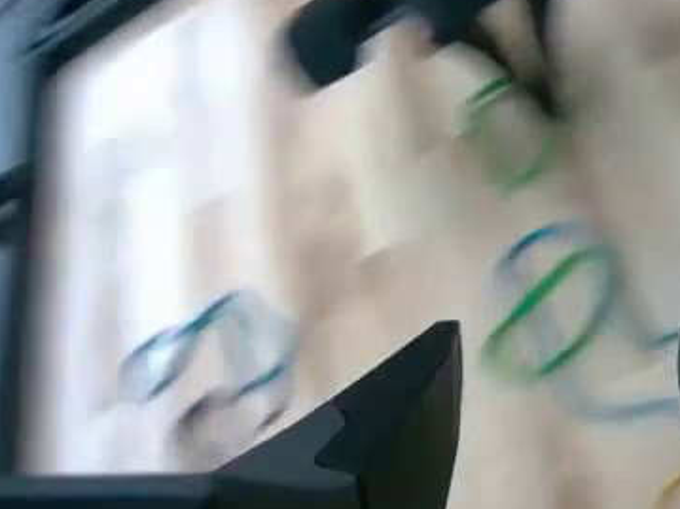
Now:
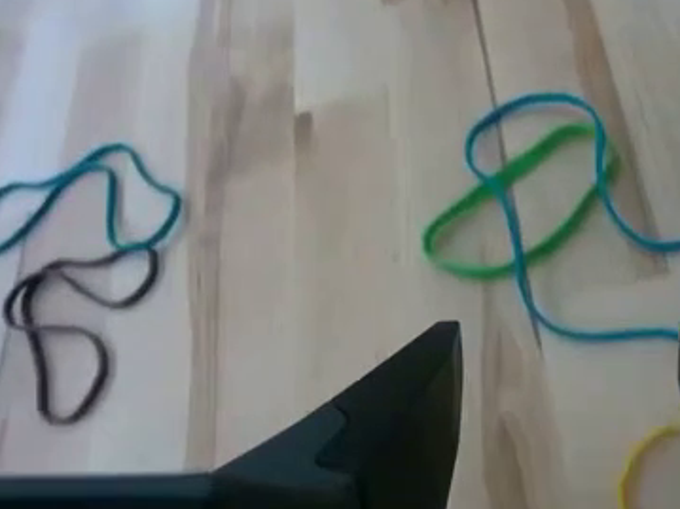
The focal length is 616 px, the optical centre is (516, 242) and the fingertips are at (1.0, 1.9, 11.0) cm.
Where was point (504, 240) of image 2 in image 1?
[540, 348]
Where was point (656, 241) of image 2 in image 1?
[655, 336]
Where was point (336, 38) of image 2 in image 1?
[384, 189]
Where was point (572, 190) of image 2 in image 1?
[587, 302]
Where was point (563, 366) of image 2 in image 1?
[596, 438]
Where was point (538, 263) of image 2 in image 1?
[567, 363]
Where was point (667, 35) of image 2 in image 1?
[642, 167]
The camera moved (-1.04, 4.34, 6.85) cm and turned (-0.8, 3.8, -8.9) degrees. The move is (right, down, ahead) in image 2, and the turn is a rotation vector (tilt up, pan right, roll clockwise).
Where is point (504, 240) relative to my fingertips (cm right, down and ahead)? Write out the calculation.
Same point in image 1: (540, 348)
Lens distortion: small
Without the rotation = (540, 348) rotated by (0.8, -3.8, 8.9) degrees = (483, 339)
Disparity in y = 339 - 240 = 99 px
Pixels from centre = 339 - 242 = 97 px
Depth = (focal length · move down - pixels from centre · move ahead) / disparity = (616 · 4.34 - 97 · 6.85) / 99 = (2673.44 - 664.45) / 99 = 2008.99 / 99 = 20.3 cm
Right of the camera = (x - centre x) · depth / focal length = (504 - 516) · 20.3 / 616 = -0.4 cm
Down from the camera = (y - centre y) · depth / focal length = (240 - 242) · 20.3 / 616 = -0.1 cm
From the fingertips = (right, down, depth) - fingertips = (-0.4, -0.1, 20.3) - (1.0, 1.9, 11.0) = (-1.4, -2.0, 9.3) cm
Would the fingertips close on that exact spot? no
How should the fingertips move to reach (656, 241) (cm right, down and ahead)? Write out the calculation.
Same point in image 1: (655, 336)
Lens distortion: small
Without the rotation = (655, 336) rotated by (0.8, -3.8, 8.9) degrees = (597, 343)
Disparity in y = 343 - 241 = 102 px
Pixels from centre = 343 - 242 = 101 px
Depth = (focal length · move down - pixels from centre · move ahead) / disparity = (616 · 4.34 - 101 · 6.85) / 102 = (2673.44 - 691.85) / 102 = 1981.59 / 102 = 19.4 cm
Right of the camera = (x - centre x) · depth / focal length = (656 - 516) · 19.4 / 616 = 4.4 cm
Down from the camera = (y - centre y) · depth / focal length = (241 - 242) · 19.4 / 616 = 0.0 cm
From the fingertips = (right, down, depth) - fingertips = (4.4, 0.0, 19.4) - (1.0, 1.9, 11.0) = (3.4, -1.9, 8.4) cm
Would the fingertips close on that exact spot? no
